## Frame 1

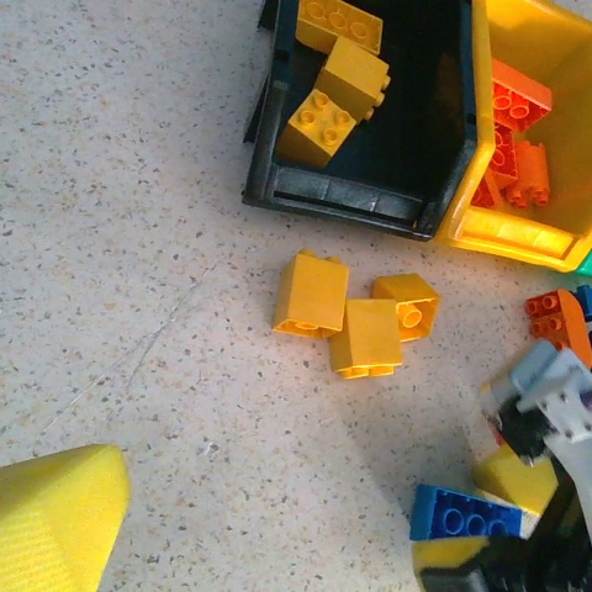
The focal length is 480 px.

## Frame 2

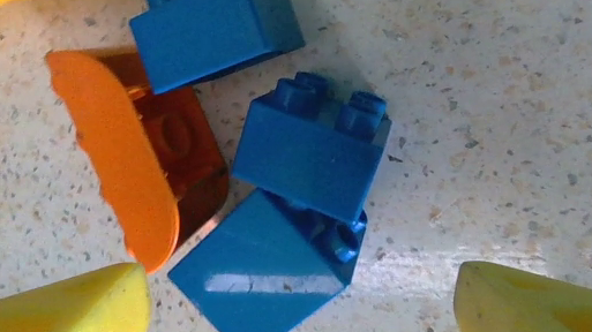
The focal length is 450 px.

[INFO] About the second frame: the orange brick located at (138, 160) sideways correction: left 4.1 cm
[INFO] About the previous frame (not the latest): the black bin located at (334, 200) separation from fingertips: 20.4 cm
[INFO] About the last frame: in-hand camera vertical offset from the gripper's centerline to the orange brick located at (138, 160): up 1.3 cm
